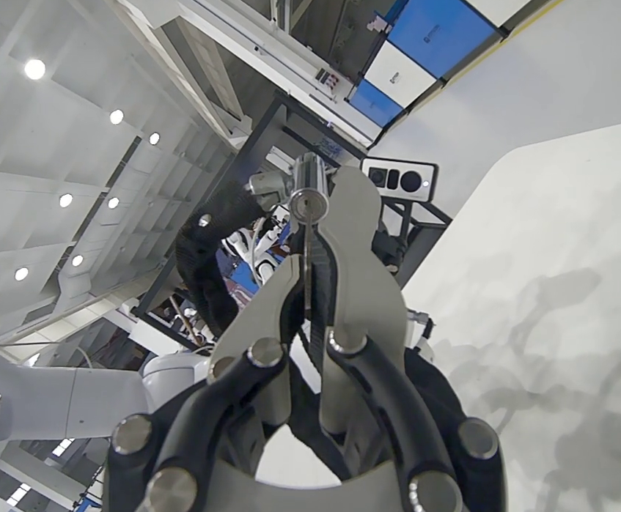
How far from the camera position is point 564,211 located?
0.409m

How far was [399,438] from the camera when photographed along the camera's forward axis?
0.068 metres

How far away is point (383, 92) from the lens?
213.20 inches

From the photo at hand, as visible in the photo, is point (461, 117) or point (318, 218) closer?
point (318, 218)

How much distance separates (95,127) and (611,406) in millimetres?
5998

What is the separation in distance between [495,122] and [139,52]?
188.15 inches

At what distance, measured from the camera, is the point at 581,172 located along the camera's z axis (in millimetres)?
421

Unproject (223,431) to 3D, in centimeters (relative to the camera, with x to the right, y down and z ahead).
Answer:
(-1.9, 3.8, 7.6)

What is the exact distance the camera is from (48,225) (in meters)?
5.063

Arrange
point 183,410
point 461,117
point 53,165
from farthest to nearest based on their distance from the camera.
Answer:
point 53,165 > point 461,117 > point 183,410

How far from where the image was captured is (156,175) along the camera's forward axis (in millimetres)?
6799

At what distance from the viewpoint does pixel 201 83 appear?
20.239 feet

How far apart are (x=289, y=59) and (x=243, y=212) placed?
5.357m

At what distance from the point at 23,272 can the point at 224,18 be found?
14.990ft

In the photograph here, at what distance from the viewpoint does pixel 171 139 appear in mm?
6649

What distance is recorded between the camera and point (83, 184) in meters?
5.299

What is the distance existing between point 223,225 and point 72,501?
6.983m

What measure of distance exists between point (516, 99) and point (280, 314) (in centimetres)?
311.1

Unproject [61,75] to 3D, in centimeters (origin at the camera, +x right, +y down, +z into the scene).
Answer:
(-289.9, -208.7, 395.1)

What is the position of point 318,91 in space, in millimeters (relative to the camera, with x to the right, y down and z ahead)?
(98, -2416, 5082)

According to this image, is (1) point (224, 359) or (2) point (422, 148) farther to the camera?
(2) point (422, 148)

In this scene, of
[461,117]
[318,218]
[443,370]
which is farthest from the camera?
[461,117]

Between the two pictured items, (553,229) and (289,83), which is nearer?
(553,229)
